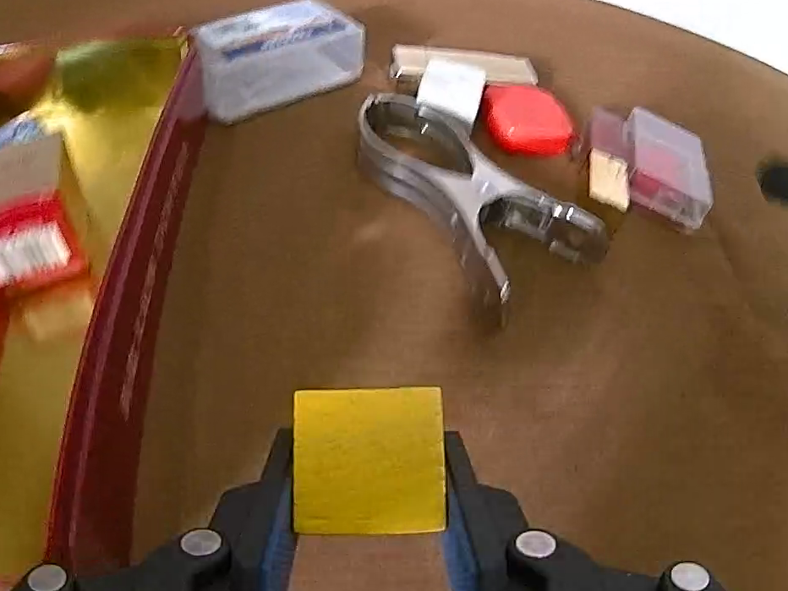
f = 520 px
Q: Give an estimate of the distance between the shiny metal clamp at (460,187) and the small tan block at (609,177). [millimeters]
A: roughly 83 millimeters
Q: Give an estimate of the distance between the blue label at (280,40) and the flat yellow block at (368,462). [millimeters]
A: roughly 219 millimeters
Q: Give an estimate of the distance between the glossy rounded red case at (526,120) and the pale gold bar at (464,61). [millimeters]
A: roughly 56 millimeters
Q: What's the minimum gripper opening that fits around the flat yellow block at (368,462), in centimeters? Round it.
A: roughly 3 centimeters
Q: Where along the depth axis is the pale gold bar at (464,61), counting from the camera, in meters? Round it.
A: roughly 0.27 meters
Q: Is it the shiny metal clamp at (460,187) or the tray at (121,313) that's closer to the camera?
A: the tray
